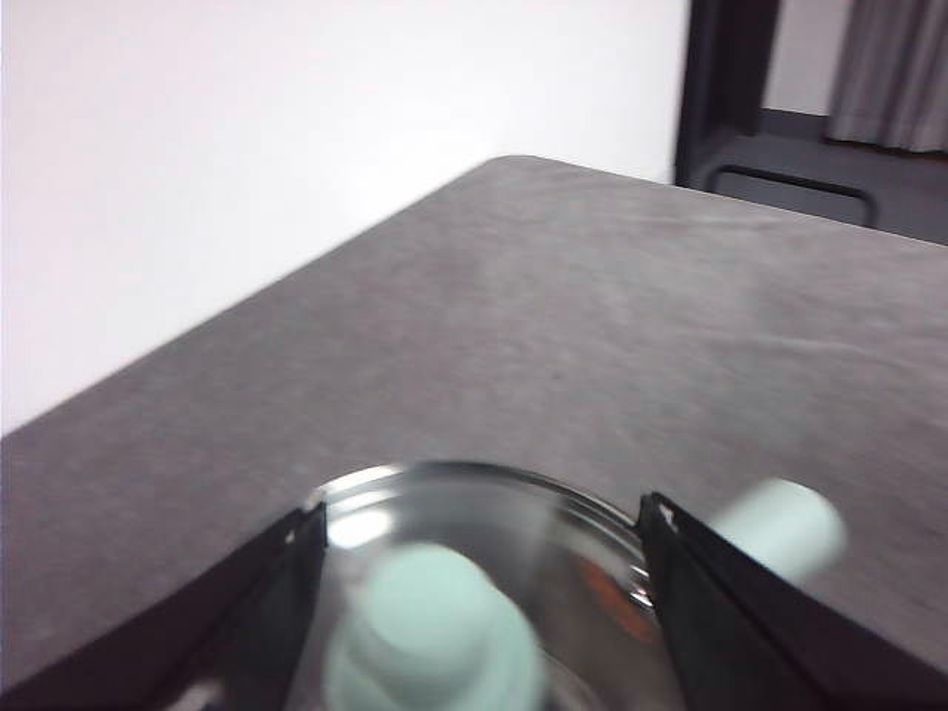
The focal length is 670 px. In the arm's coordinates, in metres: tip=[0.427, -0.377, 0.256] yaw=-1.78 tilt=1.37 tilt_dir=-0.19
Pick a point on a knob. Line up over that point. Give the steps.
Knob: at (430, 631)
Spot straight below the gripper: (510, 684)
Gap right in the picture ≈ -0.016 m
Gap up in the picture ≈ 0.002 m
Picture right, in the arm's axes = (cos(yaw), sin(yaw)) = (cos(-1.78), sin(-1.78)) = (-0.208, -0.978)
Picture up, in the arm's axes = (-sin(yaw), cos(yaw)) = (0.978, -0.208)
Move = gap right × picture right + gap up × picture up = -0.016 × (-0.208, -0.978) + 0.002 × (0.978, -0.208) = (0.005, 0.015) m
Target = tip + move = (0.427, -0.377) + (0.005, 0.015) = (0.432, -0.362) m
Distance to move = √(0.005² + 0.015²) = 0.016 m
Already lined up (within 0.02 m)? 0.016 < 0.02, so yes
